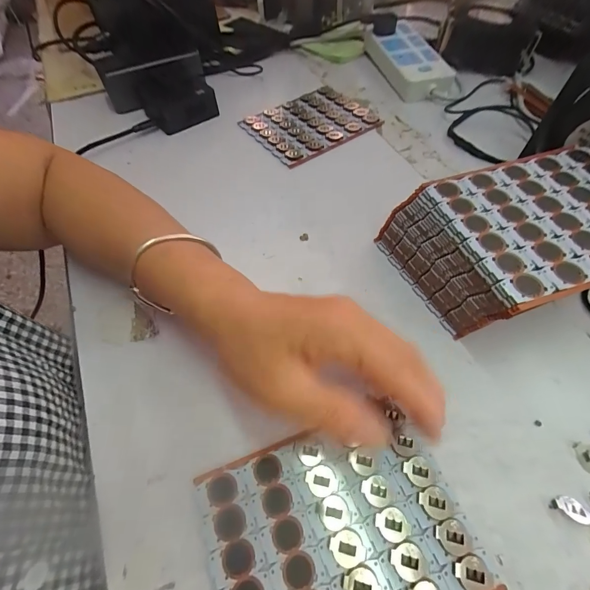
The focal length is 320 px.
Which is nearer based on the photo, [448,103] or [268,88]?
[448,103]

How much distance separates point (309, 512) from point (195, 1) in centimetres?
60.7

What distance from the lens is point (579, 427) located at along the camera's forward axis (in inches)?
8.74

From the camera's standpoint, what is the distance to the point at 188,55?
1.347 feet

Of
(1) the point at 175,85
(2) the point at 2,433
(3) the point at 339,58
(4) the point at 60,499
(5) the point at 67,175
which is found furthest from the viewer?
(3) the point at 339,58

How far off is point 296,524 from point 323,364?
0.364ft

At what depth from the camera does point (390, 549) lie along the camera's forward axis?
187 millimetres

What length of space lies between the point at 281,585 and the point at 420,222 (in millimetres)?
253

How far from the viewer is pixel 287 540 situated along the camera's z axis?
191 mm

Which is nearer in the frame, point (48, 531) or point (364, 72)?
point (48, 531)

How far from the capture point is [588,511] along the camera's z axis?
0.197m

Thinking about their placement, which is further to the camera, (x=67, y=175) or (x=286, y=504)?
(x=67, y=175)

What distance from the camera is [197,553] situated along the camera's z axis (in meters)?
0.189

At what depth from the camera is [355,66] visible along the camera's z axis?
49.9 centimetres

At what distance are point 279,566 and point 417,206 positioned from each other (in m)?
0.256

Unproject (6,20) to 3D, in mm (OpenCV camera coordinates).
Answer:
(-1325, -1260, 1486)

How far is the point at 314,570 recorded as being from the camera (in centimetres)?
18.5

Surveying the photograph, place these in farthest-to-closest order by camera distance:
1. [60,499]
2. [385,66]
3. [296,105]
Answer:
[385,66], [296,105], [60,499]

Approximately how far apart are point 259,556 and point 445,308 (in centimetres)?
21.1

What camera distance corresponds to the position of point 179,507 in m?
0.201

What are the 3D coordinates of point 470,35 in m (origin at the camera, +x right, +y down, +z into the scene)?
(0.248, -0.366, 0.457)

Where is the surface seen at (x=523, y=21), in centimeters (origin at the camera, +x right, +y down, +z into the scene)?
(32.4, -38.9, 46.0)

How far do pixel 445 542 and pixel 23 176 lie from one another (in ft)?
1.184
